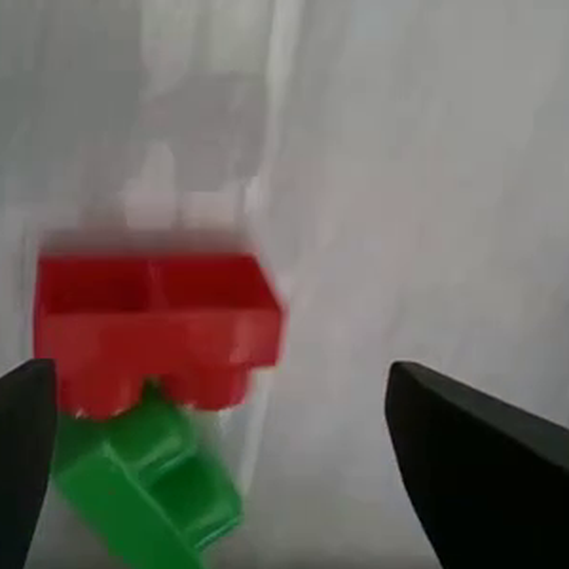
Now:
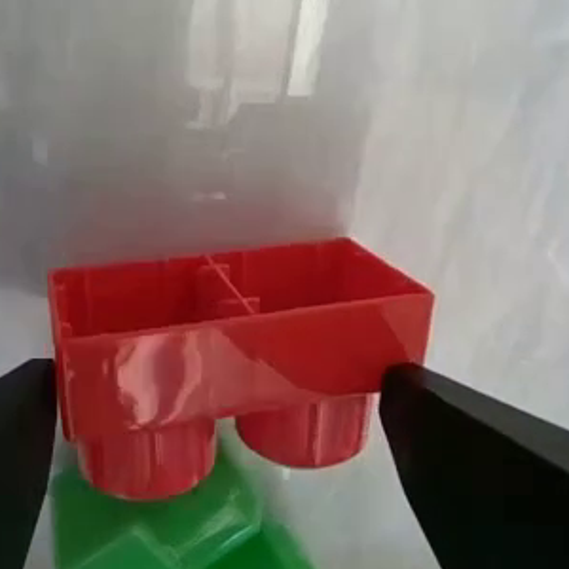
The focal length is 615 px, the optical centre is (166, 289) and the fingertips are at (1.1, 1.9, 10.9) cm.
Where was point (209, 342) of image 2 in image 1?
[137, 328]
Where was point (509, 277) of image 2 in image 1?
[379, 277]
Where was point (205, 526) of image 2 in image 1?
[154, 450]
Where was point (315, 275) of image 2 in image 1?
[221, 278]
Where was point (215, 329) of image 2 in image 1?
[141, 320]
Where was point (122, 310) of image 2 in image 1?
[89, 289]
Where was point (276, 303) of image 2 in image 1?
[188, 301]
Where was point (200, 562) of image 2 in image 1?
[151, 476]
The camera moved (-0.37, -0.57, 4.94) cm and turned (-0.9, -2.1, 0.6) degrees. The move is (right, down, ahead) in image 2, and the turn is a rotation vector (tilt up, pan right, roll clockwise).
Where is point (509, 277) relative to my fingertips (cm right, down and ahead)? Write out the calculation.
Match in image 1: (379, 277)
Lens distortion: small
Corrected for the turn = (379, 277) rotated by (0.9, 2.1, -0.6) degrees = (404, 265)
Shift in x = 404 - 509 = -105 px
Pixels from centre = 404 - 166 = 238 px
Depth = (focal length × move right - pixels from centre × move ahead) / shift = (615 × (-0.37) - 238 × 4.94) / (-105) = (-227.55 - 1175.72) / (-105) = -1403.27 / (-105) = 13.4 cm
Right of the camera = (x - centre x) × depth / focal length = (509 - 166) × 13.4 / 615 = 7.5 cm
Down from the camera = (y - centre y) × depth / focal length = (277 - 289) × 13.4 / 615 = -0.3 cm
Offset = (right, down, depth) - fingertips = (7.5, -0.3, 13.4) - (1.1, 1.9, 10.9) = (6.4, -2.2, 2.5) cm
Between the fingers? no
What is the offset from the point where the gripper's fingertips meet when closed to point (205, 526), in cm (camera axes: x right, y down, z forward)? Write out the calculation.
Match in image 1: (154, 450)
Lens distortion: small
Corrected for the turn = (154, 450) rotated by (0.9, 2.1, -0.6) degrees = (178, 440)
Shift in y = 440 - 526 = -86 px
Pixels from centre = 440 - 289 = 151 px
Depth = (focal length × move down - pixels from centre × move ahead) / shift = (615 × (-0.57) - 151 × 4.94) / (-86) = (-350.55 - 745.94) / (-86) = -1096.49 / (-86) = 12.7 cm
Right of the camera = (x - centre x) × depth / focal length = (205 - 166) × 12.7 / 615 = 0.8 cm
Down from the camera = (y - centre y) × depth / focal length = (526 - 289) × 12.7 / 615 = 4.9 cm
Offset = (right, down, depth) - fingertips = (0.8, 4.9, 12.7) - (1.1, 1.9, 10.9) = (-0.3, 3.0, 1.8) cm
Between the fingers? no
